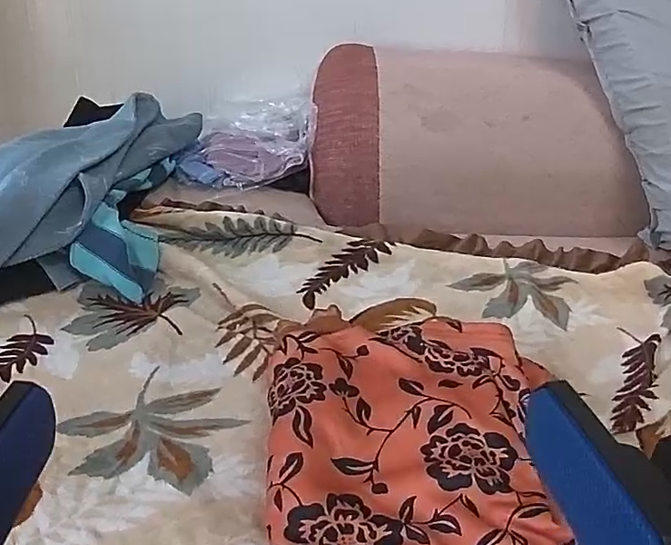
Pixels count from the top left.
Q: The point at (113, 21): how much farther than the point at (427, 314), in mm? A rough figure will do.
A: Relative to the camera, the point at (113, 21) is deeper than the point at (427, 314) by 348 mm.
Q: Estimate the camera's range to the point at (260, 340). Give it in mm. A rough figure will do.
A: The distance between the camera and the point at (260, 340) comes out to 595 mm.
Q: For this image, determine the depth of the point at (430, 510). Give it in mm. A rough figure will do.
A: Measured from the camera, the point at (430, 510) is 382 mm away.
